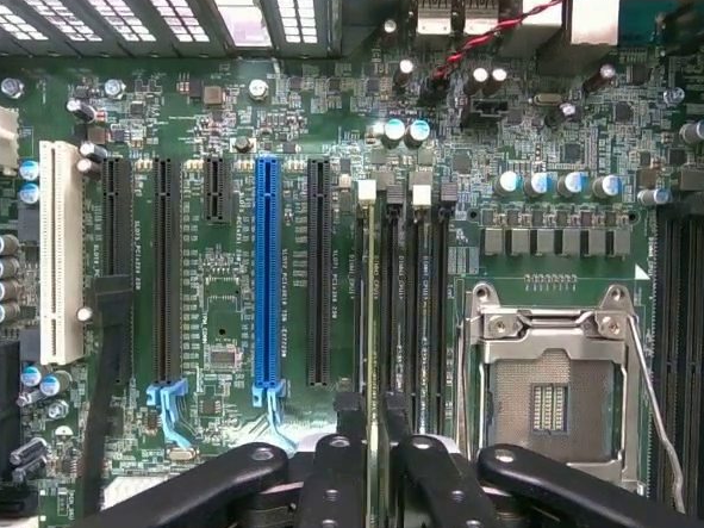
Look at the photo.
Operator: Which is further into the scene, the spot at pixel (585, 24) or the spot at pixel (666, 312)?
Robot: spot at pixel (666, 312)
